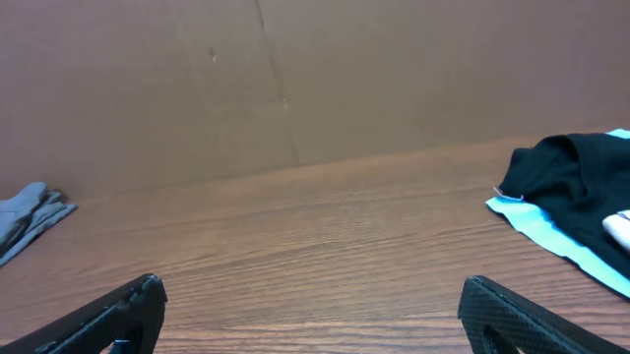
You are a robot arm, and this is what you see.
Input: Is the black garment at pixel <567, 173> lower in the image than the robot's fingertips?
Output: no
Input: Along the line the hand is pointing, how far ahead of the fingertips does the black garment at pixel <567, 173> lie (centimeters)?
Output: 26.6
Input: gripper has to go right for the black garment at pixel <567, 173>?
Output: yes
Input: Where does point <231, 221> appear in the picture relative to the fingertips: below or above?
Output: above
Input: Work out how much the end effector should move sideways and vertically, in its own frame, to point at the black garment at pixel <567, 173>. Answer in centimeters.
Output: 29.5 to the right; 7.9 down
